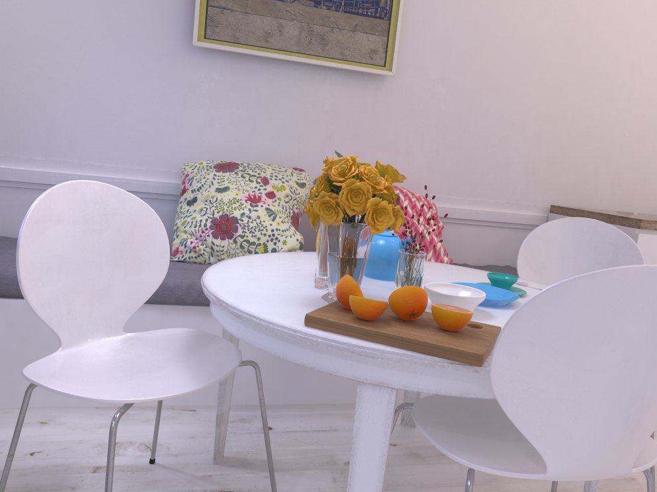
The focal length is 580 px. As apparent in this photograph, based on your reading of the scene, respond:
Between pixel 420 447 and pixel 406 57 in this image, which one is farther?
pixel 406 57

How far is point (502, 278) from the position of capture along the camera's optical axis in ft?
5.44

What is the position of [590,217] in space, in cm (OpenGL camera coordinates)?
(132, 15, -295)

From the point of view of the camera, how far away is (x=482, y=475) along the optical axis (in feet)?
6.21

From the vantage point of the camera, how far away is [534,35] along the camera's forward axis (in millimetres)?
3100

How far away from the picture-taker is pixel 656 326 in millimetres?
968

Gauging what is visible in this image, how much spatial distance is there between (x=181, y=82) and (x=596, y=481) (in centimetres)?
225

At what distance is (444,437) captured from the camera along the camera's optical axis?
3.74 ft

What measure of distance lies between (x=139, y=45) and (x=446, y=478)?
217 centimetres

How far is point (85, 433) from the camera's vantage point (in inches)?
74.3

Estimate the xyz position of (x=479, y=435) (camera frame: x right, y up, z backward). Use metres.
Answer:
(0.31, -0.39, -1.19)

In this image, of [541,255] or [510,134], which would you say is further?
[510,134]

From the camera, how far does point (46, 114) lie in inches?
100

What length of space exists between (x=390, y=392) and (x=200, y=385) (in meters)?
0.44

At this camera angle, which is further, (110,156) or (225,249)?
(110,156)

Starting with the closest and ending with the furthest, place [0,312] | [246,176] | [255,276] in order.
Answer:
[255,276], [0,312], [246,176]

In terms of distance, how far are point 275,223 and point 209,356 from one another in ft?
3.41

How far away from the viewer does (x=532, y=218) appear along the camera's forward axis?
10.7ft

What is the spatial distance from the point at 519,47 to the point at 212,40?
1607 millimetres

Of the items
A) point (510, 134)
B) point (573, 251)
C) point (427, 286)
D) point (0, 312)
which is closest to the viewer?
point (427, 286)

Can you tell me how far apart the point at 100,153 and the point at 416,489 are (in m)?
1.94

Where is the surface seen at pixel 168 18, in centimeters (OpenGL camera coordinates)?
(-72, 102, -261)

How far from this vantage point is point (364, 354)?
1.06 meters
